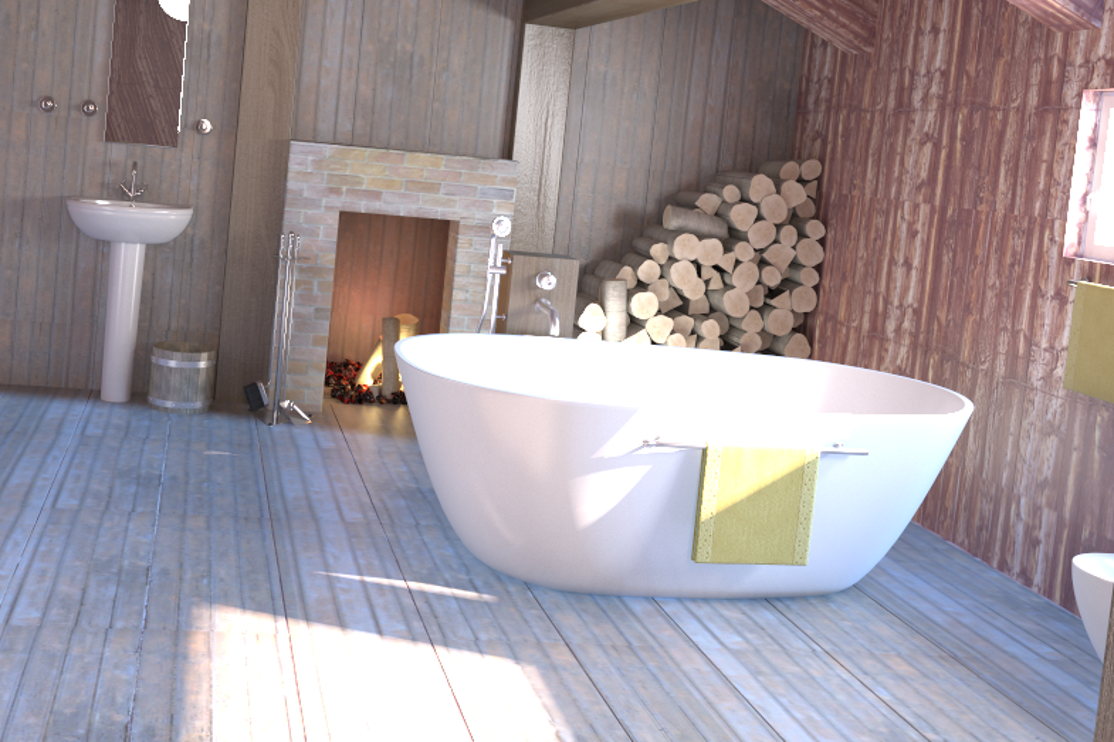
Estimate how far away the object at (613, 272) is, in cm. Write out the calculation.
Edges: (597, 265), (637, 281)
Real size: about 21.3 cm
Apparent size = sqrt((637 - 597)^2 + (281 - 265)^2) = 43 px
Focal length: about 1260 px
Distance from the camera = focal length * real size / apparent size = 1260 * 21.3 / 43 = 624.1 cm
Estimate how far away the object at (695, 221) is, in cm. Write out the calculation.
Edges: (663, 213), (727, 231)
Real size: about 32.6 cm
Apparent size = sqrt((727 - 663)^2 + (231 - 213)^2) = 66 px
Distance from the camera = focal length * real size / apparent size = 1260 * 32.6 / 66 = 622.4 cm
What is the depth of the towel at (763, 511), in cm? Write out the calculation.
Edges: (697, 504), (813, 504)
Real size: about 34.5 cm
Apparent size = 813 - 697 = 116 px
Distance from the camera = focal length * real size / apparent size = 1260 * 34.5 / 116 = 374.7 cm
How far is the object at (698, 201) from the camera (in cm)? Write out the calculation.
Edges: (677, 192), (719, 206)
Real size: about 22.1 cm
Apparent size = sqrt((719 - 677)^2 + (206 - 192)^2) = 44 px
Distance from the camera = focal length * real size / apparent size = 1260 * 22.1 / 44 = 632.9 cm
